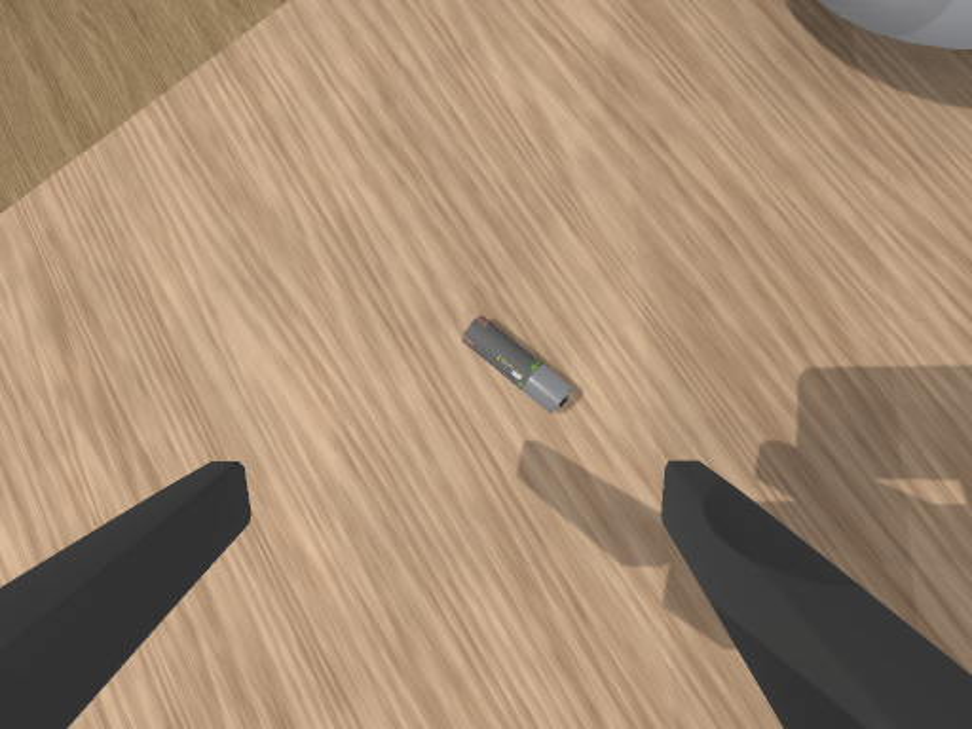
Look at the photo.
Question: Looking at the image, how far left or right of the fingertips is the battery? Roughly is fine.
Answer: 18 mm right

Question: I want to know how far the battery is from the camera. Roughly is fine.
Answer: approx. 196 mm

Question: Range to pixel x=245, y=306? Roughly is fine.
Answer: approx. 234 mm

Question: in gripper-cam coordinates, is pixel x=245, y=306 an up move or a down move?
Answer: up

Question: Please report the distance between the fingertips and pixel x=507, y=542. Roughly is fine.
Answer: approx. 111 mm

Question: alignment move for pixel x=352, y=597? Roughly is fine.
Answer: 54 mm left, 99 mm down

